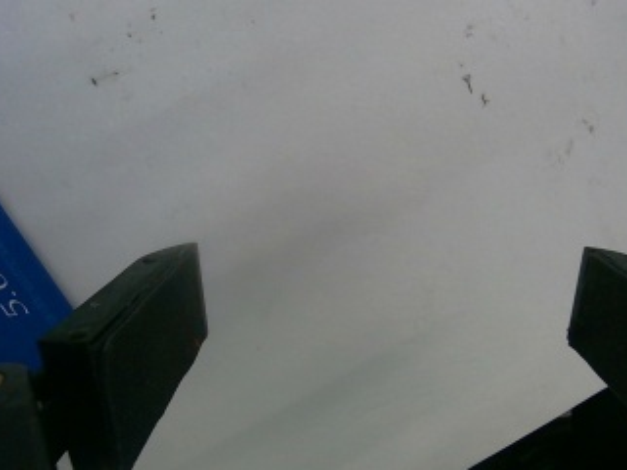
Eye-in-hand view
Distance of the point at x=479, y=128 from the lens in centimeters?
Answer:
17.6 cm
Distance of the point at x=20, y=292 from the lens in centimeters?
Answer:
14.3 cm
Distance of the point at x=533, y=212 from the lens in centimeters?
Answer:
18.4 cm
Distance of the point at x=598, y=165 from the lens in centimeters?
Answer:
18.4 cm
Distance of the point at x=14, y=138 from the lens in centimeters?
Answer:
16.1 cm
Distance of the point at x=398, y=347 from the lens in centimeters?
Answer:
18.6 cm
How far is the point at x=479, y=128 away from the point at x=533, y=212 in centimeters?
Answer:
4.6 cm
